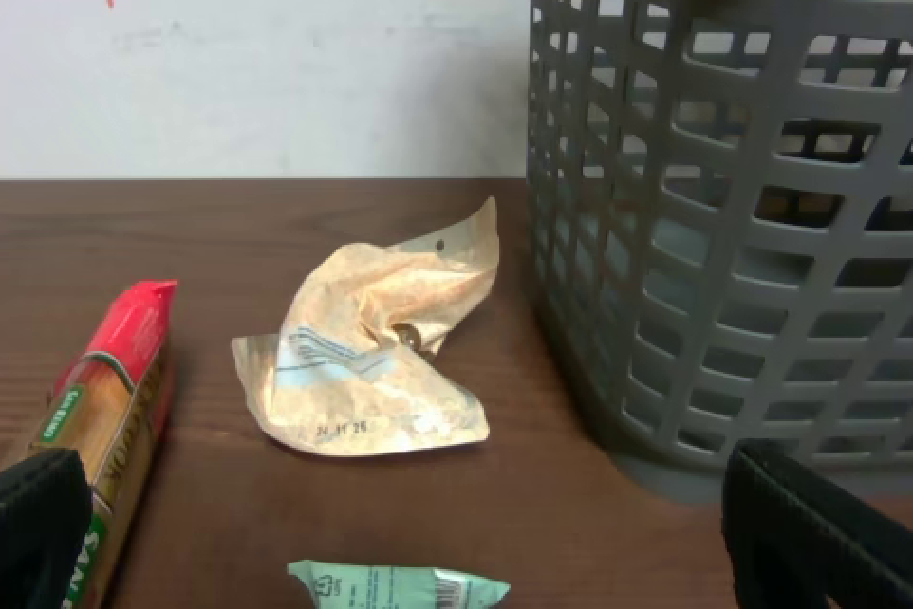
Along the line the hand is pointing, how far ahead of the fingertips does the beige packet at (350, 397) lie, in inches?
Approximately 6.8 inches.
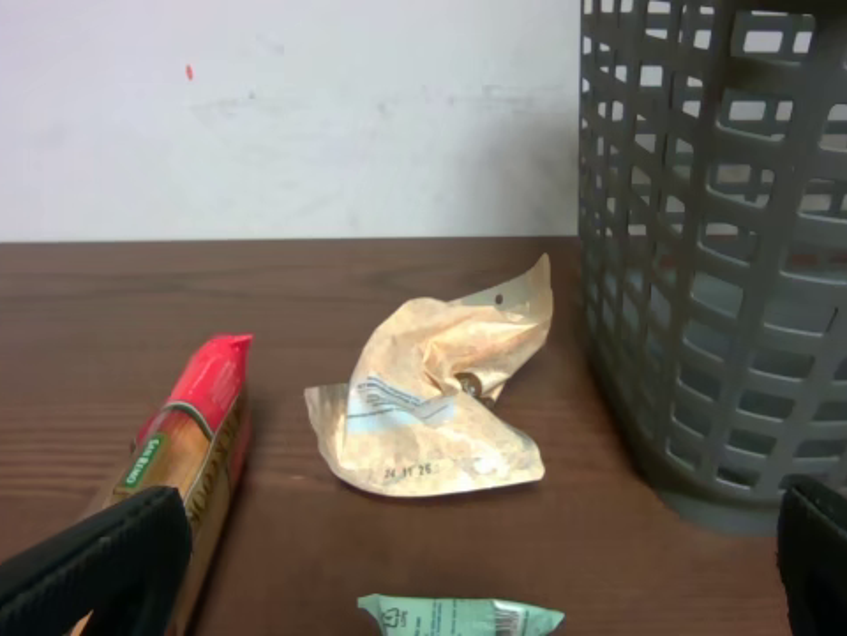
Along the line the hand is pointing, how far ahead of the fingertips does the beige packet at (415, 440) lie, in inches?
Approximately 6.7 inches.
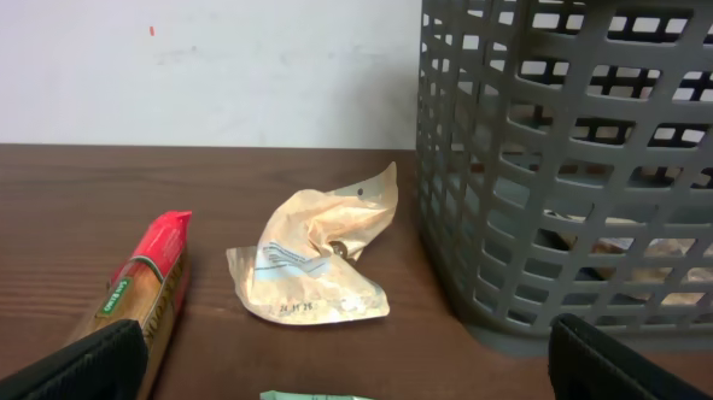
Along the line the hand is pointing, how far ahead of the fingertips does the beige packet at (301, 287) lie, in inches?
Approximately 6.8 inches.
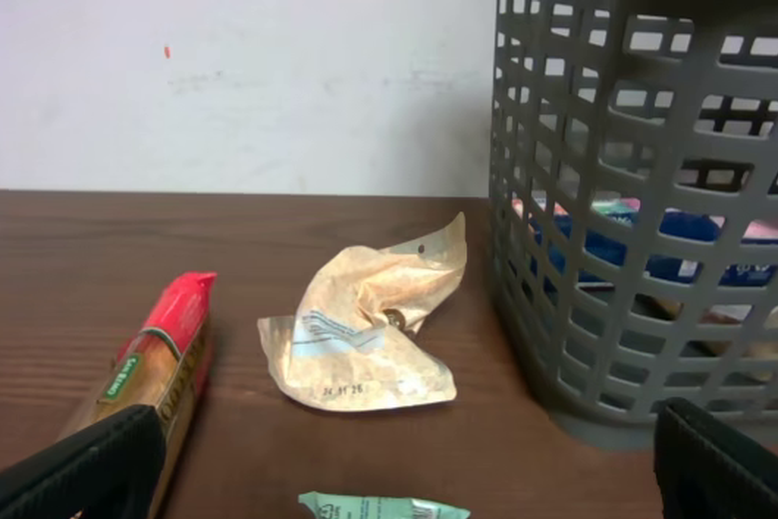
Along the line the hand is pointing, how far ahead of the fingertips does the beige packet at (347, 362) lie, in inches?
Approximately 6.8 inches.
